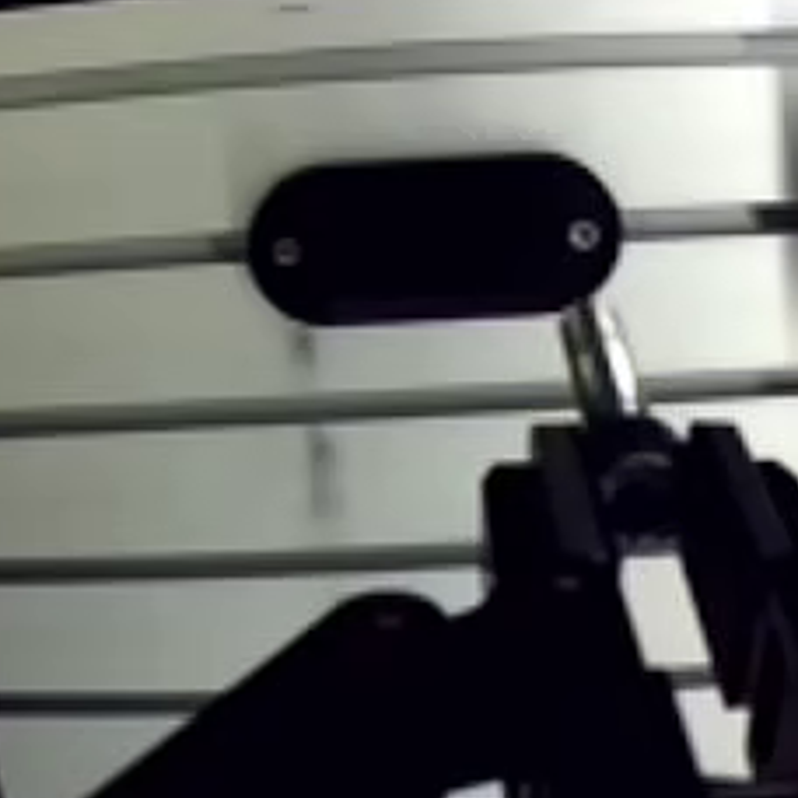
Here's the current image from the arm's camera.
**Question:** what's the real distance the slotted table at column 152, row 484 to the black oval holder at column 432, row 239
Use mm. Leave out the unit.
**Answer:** 116

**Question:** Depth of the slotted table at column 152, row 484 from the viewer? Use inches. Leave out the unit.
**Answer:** 15.9

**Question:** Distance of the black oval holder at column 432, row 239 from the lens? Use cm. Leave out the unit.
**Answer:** 36.9

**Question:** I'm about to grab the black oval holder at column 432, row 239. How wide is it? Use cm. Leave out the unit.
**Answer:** 4.4

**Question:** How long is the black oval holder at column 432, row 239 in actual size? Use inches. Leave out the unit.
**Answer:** 4.2

